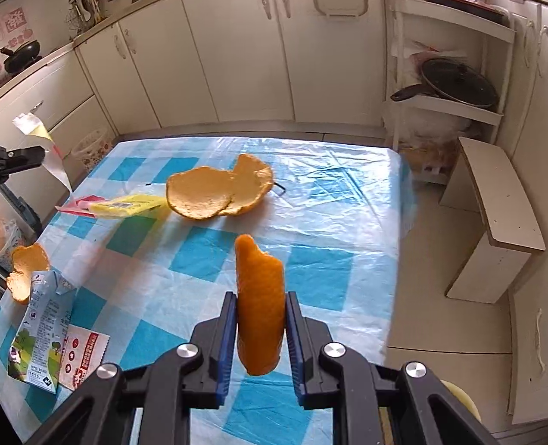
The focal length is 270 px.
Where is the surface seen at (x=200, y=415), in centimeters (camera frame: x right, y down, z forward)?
(-5.1, 13.6, 14.6)

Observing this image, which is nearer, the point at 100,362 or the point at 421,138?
the point at 100,362

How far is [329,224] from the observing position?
0.800 ft

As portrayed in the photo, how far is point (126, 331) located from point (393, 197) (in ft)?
0.948

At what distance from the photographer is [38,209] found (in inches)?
36.53

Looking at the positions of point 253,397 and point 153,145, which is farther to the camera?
point 153,145

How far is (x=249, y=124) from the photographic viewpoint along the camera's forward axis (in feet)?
3.756

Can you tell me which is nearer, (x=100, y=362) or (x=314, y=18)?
(x=100, y=362)

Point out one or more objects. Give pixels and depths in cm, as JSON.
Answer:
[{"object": "milk carton", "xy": [42, 326], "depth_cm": 16.8}, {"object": "peel strip", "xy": [261, 305], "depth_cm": 10.0}]

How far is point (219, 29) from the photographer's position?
2.634 ft

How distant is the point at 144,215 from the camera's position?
297 millimetres

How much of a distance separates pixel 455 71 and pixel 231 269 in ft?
2.851

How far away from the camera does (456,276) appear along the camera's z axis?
0.524 metres

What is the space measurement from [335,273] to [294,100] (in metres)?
0.939

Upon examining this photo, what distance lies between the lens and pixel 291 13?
0.698m

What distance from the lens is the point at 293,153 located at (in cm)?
32.4

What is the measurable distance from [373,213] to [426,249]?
55.5cm

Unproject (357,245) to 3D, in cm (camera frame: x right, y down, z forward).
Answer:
(7.3, 1.9, 22.3)
